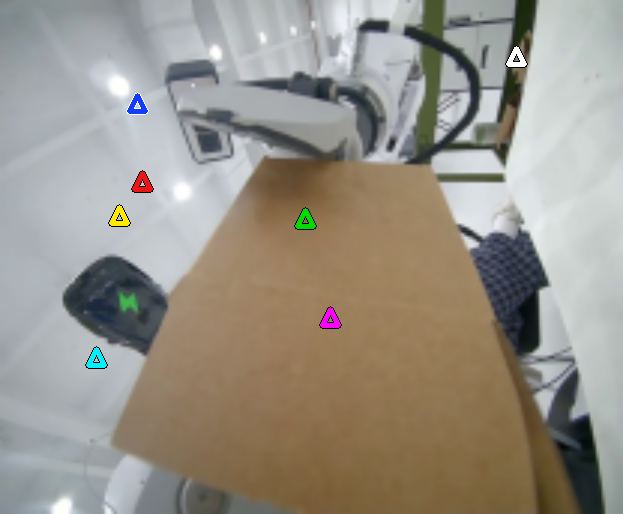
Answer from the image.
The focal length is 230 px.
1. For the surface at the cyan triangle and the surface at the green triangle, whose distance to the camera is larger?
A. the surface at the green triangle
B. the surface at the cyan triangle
B.
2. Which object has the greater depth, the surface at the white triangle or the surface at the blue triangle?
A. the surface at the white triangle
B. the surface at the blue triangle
B.
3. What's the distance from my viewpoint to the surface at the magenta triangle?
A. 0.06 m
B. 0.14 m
A.
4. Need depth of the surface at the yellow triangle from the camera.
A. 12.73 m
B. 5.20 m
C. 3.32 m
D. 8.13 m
C.
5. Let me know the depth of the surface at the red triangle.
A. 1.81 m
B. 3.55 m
B.
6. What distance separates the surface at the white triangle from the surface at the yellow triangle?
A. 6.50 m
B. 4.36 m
B.
